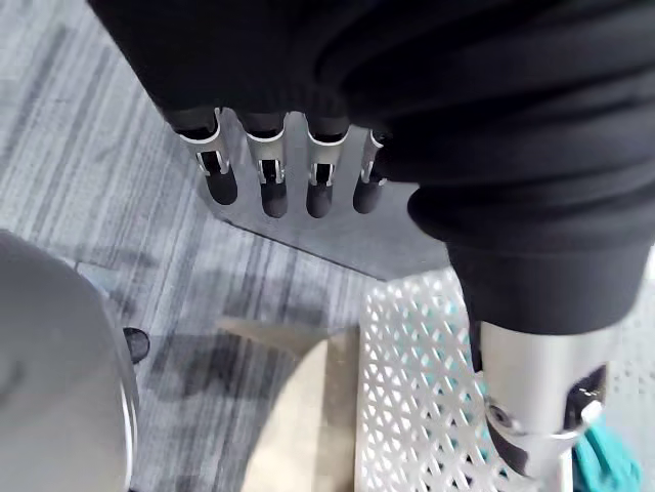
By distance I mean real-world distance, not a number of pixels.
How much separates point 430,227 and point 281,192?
0.411 feet

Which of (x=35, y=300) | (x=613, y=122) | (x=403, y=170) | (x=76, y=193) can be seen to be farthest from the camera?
(x=76, y=193)

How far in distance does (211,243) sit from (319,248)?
21.5 cm

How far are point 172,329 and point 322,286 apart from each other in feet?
0.932

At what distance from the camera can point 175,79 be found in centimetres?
7.3

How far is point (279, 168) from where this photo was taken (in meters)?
0.162

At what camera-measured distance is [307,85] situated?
0.066m

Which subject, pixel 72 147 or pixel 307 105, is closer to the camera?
pixel 307 105

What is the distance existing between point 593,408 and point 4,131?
2.277ft

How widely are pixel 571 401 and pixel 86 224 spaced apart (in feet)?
1.971

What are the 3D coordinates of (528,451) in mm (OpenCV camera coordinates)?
(50, 50, 80)

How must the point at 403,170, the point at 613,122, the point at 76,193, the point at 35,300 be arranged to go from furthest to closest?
the point at 76,193 → the point at 35,300 → the point at 403,170 → the point at 613,122

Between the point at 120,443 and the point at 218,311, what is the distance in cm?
46.8

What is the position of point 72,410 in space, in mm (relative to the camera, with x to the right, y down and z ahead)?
(-82, 48, 96)

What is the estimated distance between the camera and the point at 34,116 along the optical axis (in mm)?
465

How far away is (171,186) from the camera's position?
540 mm

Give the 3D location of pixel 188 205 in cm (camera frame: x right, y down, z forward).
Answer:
(-25.9, -8.9, 54.9)

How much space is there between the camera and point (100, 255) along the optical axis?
480 millimetres

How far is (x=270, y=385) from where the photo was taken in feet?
1.889

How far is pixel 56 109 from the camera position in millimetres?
479

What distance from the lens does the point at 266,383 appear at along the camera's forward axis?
0.573 m

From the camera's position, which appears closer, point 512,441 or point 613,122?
point 613,122

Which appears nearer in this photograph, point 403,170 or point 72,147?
point 403,170
